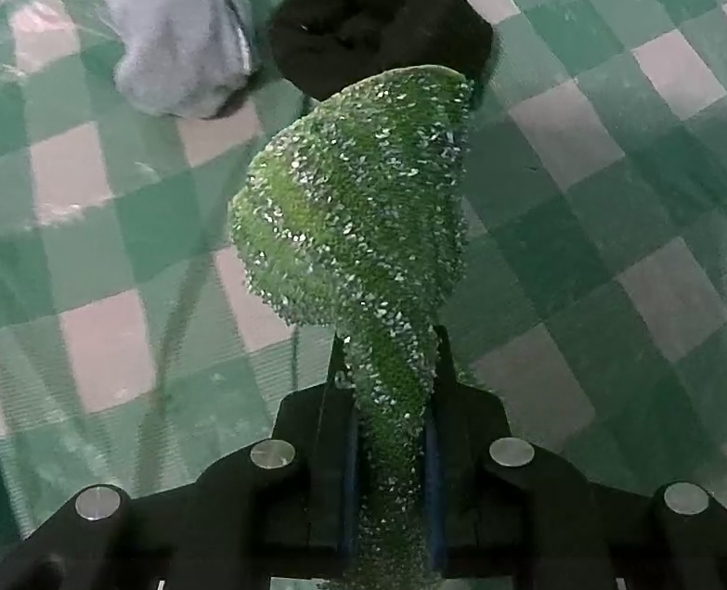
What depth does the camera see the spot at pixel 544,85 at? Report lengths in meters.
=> 0.193 m
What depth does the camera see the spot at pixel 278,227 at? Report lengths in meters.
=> 0.090 m
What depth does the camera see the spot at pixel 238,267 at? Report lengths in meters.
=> 0.185 m
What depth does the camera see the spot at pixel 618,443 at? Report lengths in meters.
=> 0.164 m
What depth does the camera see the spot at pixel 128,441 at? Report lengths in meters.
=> 0.169 m
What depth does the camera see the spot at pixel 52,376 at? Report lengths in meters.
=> 0.172 m
